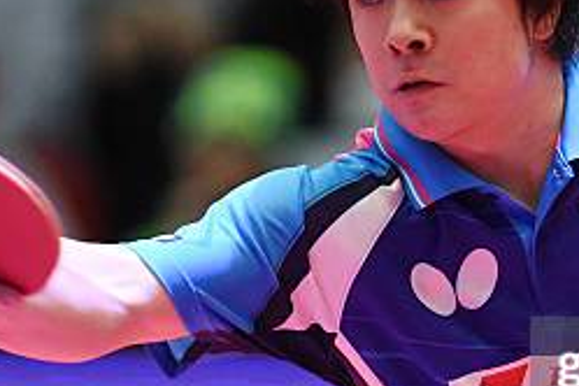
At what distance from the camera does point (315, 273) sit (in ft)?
23.2

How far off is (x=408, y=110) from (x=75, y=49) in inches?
418

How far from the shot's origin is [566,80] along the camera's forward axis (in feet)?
23.9

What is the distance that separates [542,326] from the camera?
700cm

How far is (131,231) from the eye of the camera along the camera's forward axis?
16.7 metres

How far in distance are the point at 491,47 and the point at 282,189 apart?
40 cm

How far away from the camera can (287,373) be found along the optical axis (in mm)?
10461

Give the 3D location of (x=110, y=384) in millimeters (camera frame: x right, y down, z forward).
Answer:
(-366, 392, 10407)

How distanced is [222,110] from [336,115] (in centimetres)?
153

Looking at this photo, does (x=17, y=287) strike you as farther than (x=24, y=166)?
No

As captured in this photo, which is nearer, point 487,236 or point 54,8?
point 487,236

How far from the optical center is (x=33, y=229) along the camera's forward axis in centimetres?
604

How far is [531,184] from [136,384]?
11.0 ft

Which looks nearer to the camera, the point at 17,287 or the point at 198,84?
the point at 17,287

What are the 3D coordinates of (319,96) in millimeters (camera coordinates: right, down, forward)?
(101, -322, 16989)

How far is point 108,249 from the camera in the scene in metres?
6.89

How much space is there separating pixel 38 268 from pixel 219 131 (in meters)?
8.83

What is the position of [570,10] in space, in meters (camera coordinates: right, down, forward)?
(0.40, -0.26, 7.32)

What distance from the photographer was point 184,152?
1626 centimetres

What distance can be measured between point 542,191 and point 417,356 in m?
0.29

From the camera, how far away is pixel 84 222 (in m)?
16.8
